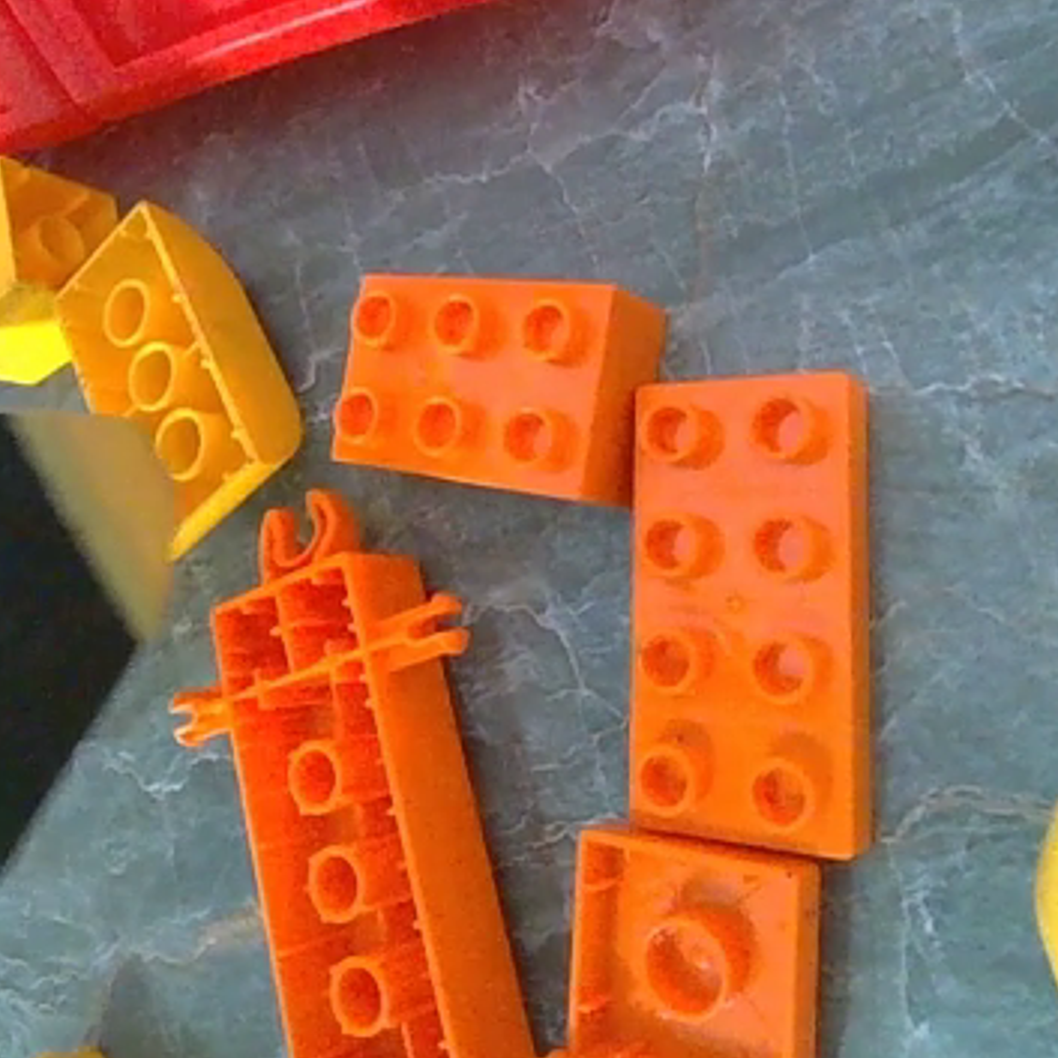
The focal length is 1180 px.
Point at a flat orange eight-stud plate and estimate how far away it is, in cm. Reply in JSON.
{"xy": [753, 606], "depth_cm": 16.0}
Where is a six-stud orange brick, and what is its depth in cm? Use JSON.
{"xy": [493, 382], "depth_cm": 17.9}
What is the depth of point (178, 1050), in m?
0.220
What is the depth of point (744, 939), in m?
0.156
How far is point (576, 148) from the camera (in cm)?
19.9
